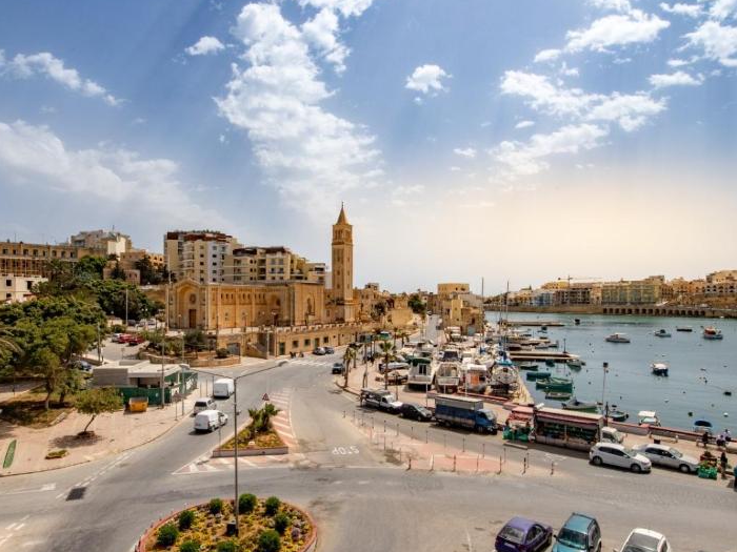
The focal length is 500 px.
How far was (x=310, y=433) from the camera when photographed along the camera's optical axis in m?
31.5

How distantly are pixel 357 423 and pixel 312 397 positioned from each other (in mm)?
8829

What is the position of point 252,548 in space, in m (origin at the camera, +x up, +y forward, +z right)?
(-8.96, 15.90, -3.81)

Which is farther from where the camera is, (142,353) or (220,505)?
(142,353)

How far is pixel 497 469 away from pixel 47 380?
2922 centimetres

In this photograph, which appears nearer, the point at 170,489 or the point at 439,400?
the point at 170,489

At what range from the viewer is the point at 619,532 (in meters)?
17.9

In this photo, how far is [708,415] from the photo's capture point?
5263 centimetres

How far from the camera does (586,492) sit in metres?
21.9

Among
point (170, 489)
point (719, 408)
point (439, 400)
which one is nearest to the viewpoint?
point (170, 489)

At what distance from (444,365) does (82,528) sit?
34986mm

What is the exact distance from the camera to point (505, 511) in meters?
19.6

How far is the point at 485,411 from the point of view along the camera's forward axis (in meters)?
32.9

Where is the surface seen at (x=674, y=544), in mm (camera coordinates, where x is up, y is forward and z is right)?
(-9284, 17248, 10472)

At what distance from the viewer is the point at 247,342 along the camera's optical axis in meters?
67.1

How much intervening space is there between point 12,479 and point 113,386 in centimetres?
1448

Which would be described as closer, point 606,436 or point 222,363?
point 606,436

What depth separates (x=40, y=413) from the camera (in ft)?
108

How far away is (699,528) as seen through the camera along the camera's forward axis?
18495mm

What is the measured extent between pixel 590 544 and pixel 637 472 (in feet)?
38.2

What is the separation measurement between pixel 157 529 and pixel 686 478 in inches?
933

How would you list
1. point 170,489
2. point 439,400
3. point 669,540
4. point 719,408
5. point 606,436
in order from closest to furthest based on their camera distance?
point 669,540, point 170,489, point 606,436, point 439,400, point 719,408

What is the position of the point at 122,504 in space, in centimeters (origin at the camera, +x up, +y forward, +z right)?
(-960, 2021, -1028)
